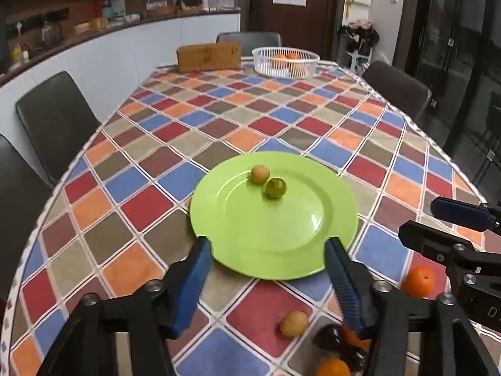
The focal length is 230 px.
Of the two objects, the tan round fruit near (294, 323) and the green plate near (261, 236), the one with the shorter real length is the tan round fruit.
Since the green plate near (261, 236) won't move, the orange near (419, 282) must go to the left in the image to meet it.
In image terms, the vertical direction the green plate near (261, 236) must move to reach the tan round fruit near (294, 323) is down.
